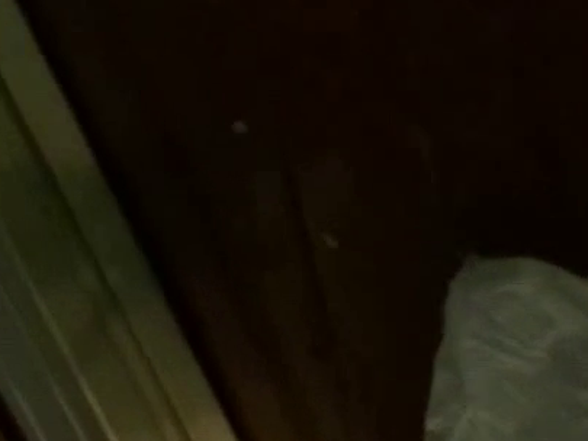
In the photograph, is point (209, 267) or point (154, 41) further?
point (209, 267)

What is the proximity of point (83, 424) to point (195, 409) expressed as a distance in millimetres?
35

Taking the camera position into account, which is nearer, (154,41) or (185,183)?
(154,41)

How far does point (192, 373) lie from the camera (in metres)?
0.382

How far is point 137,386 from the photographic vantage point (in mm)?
373

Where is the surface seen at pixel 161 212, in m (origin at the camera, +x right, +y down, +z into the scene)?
(-0.040, -0.002, 0.359)

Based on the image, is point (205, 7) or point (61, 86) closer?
point (205, 7)

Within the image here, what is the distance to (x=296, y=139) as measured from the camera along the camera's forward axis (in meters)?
0.282

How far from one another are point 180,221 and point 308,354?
0.197ft

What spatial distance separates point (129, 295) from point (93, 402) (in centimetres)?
3.7

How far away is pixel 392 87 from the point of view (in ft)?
0.799

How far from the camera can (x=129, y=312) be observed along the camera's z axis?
371 millimetres

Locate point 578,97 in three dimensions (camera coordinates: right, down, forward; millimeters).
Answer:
(54, -24, 202)

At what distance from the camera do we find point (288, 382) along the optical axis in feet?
1.129

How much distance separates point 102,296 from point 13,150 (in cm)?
5.3

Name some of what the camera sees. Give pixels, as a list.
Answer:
- crumpled white cloth [550, 386]

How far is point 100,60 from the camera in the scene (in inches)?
13.57

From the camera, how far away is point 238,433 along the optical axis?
0.388 meters
